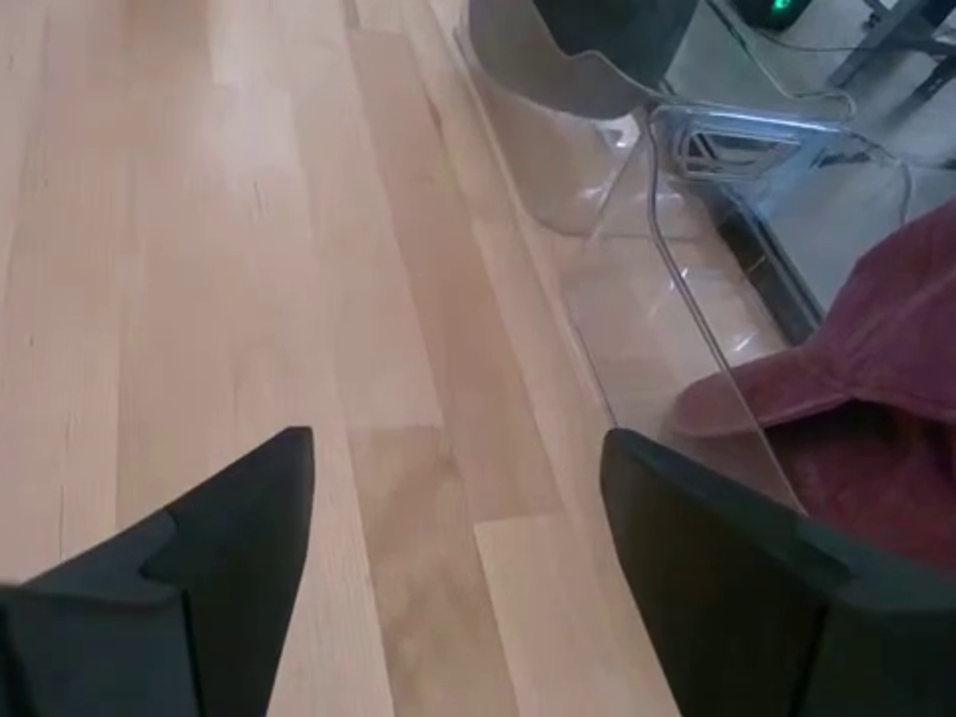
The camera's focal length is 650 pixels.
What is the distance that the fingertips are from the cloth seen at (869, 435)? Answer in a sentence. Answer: The cloth seen at (869, 435) is located 17.6 cm from the end effector's fingertips.
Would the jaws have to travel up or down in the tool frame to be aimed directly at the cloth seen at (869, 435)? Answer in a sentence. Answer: To aim directly at the cloth seen at (869, 435), the end effector must shift, in its own frame, down.
